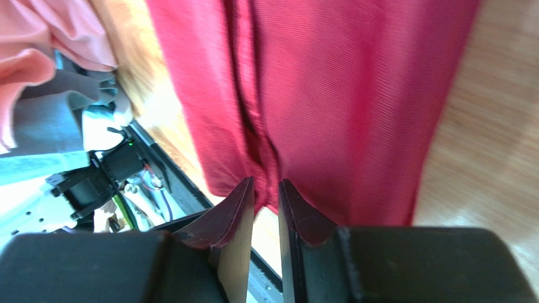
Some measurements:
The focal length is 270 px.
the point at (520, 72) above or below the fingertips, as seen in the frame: above
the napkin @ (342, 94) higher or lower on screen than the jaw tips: higher
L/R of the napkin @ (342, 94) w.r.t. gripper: right
